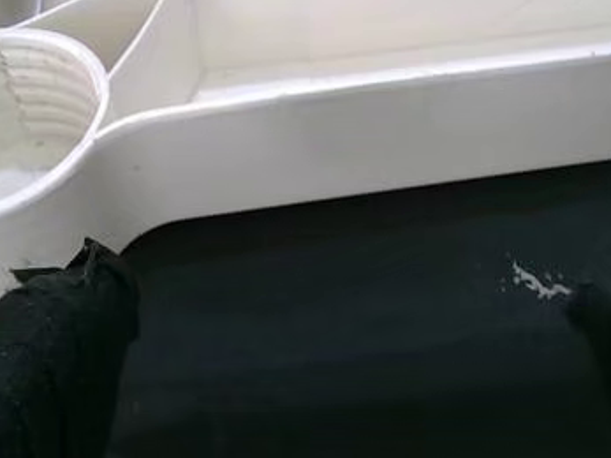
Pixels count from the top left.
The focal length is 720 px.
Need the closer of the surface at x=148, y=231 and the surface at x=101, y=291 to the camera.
The surface at x=101, y=291.
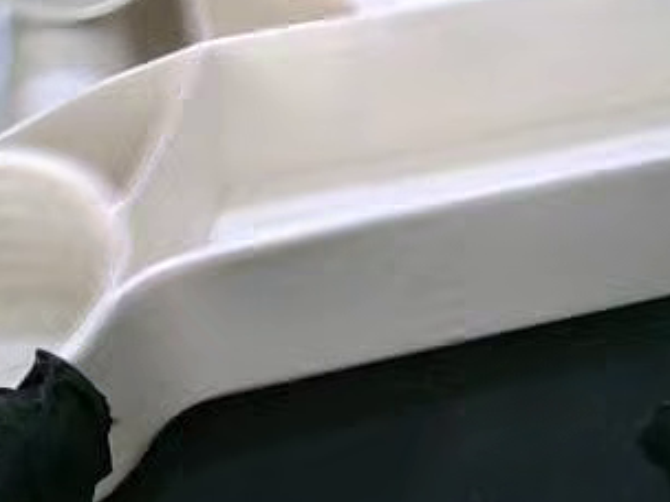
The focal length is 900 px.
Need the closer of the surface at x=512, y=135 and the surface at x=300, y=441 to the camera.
The surface at x=300, y=441.
